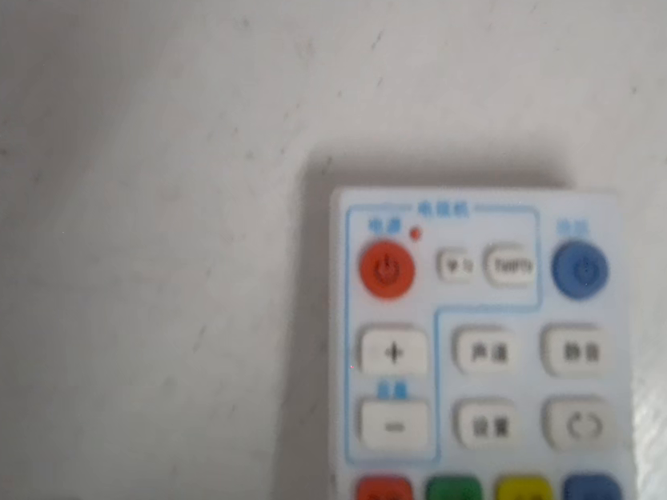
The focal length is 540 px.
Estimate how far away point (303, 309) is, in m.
0.099
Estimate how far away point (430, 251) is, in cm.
8.6
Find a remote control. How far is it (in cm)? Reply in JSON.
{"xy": [485, 394], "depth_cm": 8.4}
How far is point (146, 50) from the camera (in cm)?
10.1
